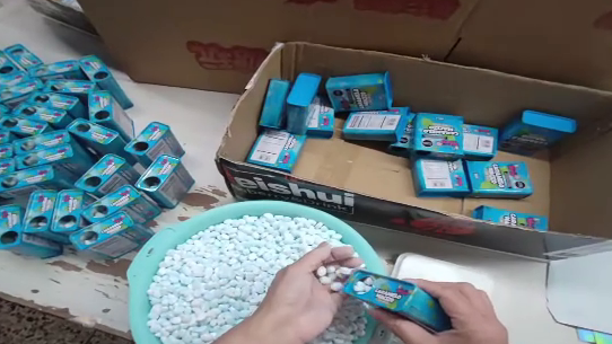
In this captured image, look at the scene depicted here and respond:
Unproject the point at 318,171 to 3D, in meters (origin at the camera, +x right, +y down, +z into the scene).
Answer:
(0.021, 0.000, 0.619)

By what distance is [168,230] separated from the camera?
1.457 feet

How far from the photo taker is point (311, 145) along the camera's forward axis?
64.2cm

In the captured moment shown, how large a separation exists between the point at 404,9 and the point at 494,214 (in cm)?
40.2

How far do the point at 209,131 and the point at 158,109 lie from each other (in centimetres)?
11.8

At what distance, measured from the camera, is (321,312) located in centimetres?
30.2

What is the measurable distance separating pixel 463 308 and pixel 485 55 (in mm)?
479

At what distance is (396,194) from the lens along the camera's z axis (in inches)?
24.03

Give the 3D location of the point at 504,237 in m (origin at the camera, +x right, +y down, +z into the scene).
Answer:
(0.300, 0.134, 0.542)

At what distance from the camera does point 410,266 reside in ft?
1.686

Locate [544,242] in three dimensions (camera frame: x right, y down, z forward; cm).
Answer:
(37.9, 15.1, 57.1)

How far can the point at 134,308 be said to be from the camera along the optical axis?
1.274 feet

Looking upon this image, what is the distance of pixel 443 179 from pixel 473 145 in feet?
0.346

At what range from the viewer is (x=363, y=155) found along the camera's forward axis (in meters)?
0.650

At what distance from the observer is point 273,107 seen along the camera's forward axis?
0.581m

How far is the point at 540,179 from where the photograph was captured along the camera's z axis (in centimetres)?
62.7
